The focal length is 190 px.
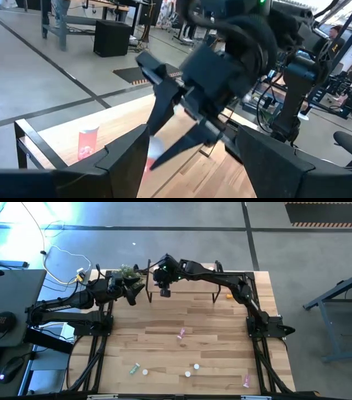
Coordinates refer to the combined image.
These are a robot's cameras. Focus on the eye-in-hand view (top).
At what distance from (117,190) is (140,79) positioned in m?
2.97

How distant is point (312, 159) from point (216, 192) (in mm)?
463

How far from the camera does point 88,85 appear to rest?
2.39 m

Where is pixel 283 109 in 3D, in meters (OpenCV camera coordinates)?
(0.368, 0.036, 0.623)

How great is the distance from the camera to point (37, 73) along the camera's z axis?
2276 millimetres

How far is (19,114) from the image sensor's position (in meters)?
1.65

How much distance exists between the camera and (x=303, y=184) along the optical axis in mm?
59

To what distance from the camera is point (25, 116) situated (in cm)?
165.0

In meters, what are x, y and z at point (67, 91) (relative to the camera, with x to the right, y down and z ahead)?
(-1.249, -0.089, 2.151)

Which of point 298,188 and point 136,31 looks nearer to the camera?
point 298,188

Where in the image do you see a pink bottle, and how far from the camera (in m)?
(88,142), 0.260 m

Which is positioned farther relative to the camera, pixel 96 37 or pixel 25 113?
pixel 96 37

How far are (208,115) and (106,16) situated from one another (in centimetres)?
396.8

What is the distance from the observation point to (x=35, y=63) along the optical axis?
246.0cm

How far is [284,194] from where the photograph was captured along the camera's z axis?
0.222 feet

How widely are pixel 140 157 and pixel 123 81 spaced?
279.7 cm

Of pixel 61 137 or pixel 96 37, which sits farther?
pixel 96 37

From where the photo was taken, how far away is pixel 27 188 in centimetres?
3.5
